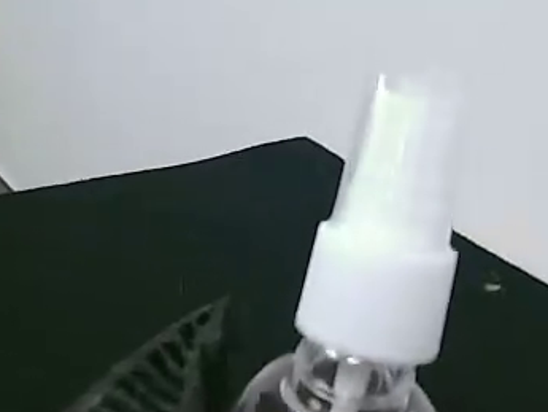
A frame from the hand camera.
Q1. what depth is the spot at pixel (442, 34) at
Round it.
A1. About 41 cm

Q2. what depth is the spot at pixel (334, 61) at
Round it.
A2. About 48 cm

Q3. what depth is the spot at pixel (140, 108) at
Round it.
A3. About 69 cm

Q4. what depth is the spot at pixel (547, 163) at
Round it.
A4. About 38 cm

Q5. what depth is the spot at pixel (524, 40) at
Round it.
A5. About 37 cm

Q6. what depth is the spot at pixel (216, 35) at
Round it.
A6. About 57 cm

